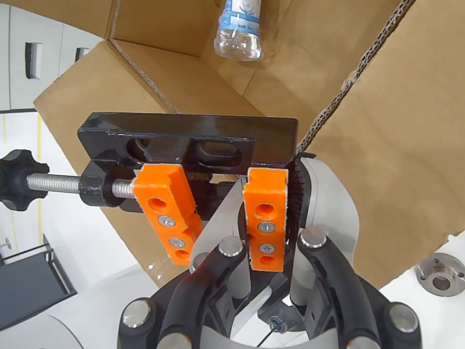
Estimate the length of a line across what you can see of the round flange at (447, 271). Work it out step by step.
Actual size ≈ 5.2 cm
Opposite edges: (423, 286), (462, 264)
Apparent size = √((462 − 423)² + (286 − 264)²) = 45 px
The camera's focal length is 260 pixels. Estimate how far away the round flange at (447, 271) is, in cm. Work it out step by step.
Distance = focal length × actual size / apparent size = 260 × 5.2 / 45 = 30.0 cm
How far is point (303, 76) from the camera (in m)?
0.353
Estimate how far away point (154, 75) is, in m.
0.302
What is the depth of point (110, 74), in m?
0.301
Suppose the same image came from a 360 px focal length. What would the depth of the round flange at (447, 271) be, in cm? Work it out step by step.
Distance = focal length × actual size / apparent size = 360 × 5.2 / 45 = 41.6 cm
